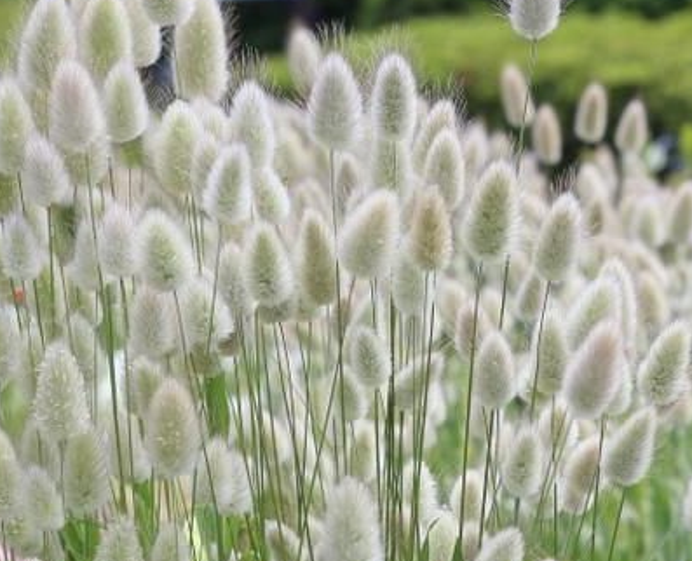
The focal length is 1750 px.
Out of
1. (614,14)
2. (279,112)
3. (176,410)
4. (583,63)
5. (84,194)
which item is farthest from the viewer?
(614,14)

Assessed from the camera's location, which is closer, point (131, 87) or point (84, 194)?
point (131, 87)

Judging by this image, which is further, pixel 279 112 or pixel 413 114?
pixel 279 112

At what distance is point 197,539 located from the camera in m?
1.91

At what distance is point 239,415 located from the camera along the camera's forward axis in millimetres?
1573

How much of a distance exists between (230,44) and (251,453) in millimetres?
407

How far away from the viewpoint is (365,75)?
70.6 inches

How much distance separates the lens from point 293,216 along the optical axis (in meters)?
2.15

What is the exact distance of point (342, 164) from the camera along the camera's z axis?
1.81m

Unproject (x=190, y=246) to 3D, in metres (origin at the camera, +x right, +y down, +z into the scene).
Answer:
(-0.14, -0.03, 1.56)

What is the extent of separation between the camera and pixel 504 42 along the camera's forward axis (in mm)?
9975

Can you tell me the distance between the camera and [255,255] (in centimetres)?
143

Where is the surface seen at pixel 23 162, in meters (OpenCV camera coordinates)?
(-0.26, -0.10, 1.47)

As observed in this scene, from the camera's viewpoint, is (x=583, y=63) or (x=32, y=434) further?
(x=583, y=63)

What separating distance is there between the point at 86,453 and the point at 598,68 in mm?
8280

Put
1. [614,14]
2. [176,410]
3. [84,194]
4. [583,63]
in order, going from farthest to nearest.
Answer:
[614,14]
[583,63]
[84,194]
[176,410]

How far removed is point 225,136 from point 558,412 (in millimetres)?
418

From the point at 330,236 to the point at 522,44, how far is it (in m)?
8.37

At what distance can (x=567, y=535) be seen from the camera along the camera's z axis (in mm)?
1697

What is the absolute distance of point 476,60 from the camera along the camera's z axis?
978 centimetres

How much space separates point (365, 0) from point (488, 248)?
1223 cm

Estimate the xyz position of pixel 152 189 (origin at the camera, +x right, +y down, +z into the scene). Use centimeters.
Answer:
(-19, -9, 179)

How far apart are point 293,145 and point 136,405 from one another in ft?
2.72
